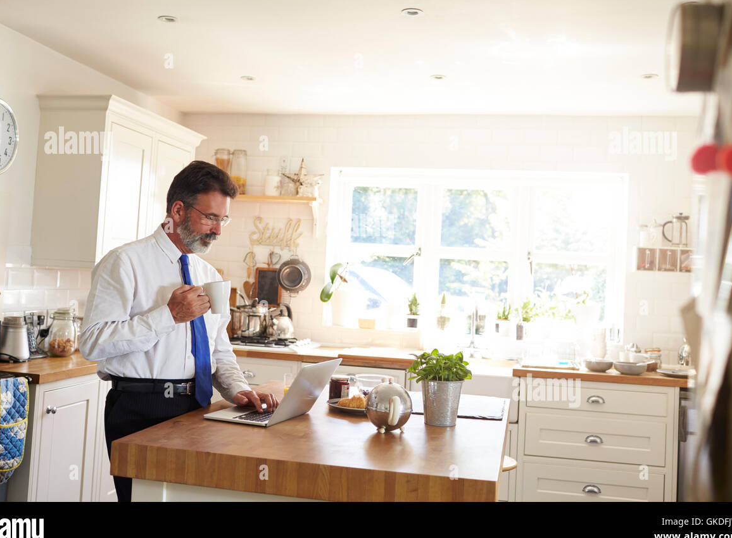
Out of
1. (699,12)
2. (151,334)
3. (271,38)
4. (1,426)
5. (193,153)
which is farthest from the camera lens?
(193,153)

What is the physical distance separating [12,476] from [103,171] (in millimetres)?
1633

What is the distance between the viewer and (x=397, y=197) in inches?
197

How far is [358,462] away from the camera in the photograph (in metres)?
1.47

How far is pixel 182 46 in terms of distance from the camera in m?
3.49

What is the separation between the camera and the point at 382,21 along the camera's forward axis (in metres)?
2.99

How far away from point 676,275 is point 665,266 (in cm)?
9

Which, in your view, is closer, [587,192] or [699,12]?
[699,12]

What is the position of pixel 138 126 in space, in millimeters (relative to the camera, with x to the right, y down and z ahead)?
(-1381, -866, 3901)

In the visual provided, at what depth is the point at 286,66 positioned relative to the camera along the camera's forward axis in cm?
375

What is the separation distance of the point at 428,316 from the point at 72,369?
256 cm

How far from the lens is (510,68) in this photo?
11.6ft

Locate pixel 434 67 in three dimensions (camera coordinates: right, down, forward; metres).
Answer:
(0.38, -1.12, 3.60)

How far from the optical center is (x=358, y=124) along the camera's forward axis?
4.84 metres

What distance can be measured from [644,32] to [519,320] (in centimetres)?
222

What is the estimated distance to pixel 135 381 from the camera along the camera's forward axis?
203 centimetres

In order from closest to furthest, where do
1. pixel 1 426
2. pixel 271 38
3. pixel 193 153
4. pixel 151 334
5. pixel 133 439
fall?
pixel 133 439 → pixel 151 334 → pixel 1 426 → pixel 271 38 → pixel 193 153

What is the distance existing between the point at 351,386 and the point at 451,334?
2402mm

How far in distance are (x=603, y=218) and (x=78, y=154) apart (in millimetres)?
3510

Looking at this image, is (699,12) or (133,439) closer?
(699,12)

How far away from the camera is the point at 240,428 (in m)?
1.79

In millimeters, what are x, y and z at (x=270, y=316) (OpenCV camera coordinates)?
(-687, 344, 4673)

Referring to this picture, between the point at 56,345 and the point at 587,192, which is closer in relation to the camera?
the point at 56,345
